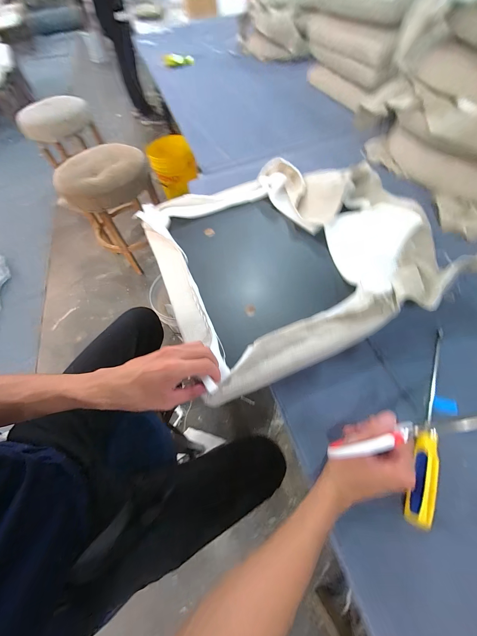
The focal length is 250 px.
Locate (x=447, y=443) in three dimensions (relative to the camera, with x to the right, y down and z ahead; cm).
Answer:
(30.7, 18.4, 35.9)

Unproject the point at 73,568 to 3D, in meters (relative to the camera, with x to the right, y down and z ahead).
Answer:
(-0.223, 0.339, 0.332)

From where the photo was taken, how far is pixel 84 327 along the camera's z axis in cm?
140.1

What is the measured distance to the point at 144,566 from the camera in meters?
0.382

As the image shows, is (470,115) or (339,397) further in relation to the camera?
(470,115)

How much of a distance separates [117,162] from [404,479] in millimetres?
1587

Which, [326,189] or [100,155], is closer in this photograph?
[326,189]

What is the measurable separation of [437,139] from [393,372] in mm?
537

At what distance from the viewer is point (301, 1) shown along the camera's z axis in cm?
97.3

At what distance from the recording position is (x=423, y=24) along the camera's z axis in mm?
539

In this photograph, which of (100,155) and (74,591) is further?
(100,155)

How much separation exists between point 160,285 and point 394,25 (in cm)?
108.4

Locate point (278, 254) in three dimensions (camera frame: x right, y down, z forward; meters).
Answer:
(0.084, -0.132, 0.510)

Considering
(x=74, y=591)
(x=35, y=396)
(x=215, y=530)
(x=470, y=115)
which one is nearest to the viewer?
(x=35, y=396)

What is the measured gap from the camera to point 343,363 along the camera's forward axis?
41.7cm

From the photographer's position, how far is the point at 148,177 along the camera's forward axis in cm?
123.2

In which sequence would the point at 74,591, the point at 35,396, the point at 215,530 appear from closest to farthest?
the point at 35,396 < the point at 74,591 < the point at 215,530

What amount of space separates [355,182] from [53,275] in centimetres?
185.9

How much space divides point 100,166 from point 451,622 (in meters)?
1.811

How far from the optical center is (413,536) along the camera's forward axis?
1.219 ft

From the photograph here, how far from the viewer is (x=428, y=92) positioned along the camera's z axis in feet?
1.750

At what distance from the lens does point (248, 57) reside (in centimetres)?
121.4

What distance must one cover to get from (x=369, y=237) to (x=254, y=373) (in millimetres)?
313
